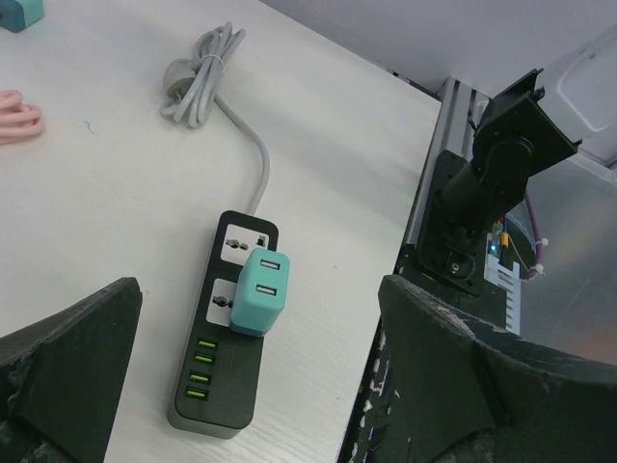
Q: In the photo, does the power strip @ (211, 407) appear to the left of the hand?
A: yes
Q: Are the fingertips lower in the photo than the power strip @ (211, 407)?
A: No.
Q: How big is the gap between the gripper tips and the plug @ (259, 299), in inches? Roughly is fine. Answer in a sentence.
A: Right now, the plug @ (259, 299) is 4 inches from the gripper tips.
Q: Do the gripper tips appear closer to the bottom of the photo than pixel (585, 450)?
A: No.
